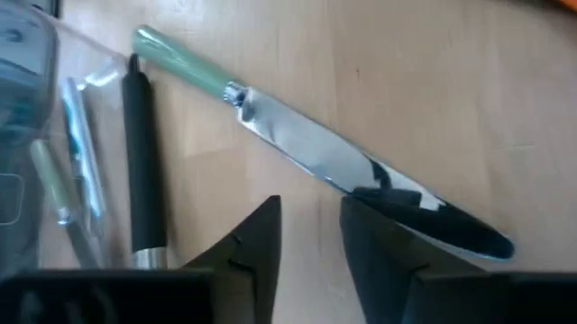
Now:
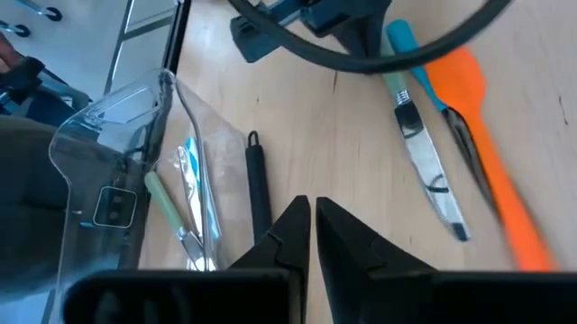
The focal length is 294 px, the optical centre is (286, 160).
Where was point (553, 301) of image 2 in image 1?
on the gripper
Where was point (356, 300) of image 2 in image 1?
on the gripper
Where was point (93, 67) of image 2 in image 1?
hidden
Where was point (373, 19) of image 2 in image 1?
moved
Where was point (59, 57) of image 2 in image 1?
hidden
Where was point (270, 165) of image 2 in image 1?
[157, 95]
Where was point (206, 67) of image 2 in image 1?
out of view
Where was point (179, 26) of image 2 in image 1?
out of view
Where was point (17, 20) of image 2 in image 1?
[1, 22]
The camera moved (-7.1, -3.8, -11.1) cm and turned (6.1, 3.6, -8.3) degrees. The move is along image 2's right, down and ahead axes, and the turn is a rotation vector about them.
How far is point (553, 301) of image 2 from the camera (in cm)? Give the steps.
Match in image 1: it moves with the camera, so can't triangulate
Depth by eye ≈ 3.5 cm
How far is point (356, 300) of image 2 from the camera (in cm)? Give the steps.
Match in image 1: it moves with the camera, so can't triangulate
Depth by eye ≈ 6.7 cm
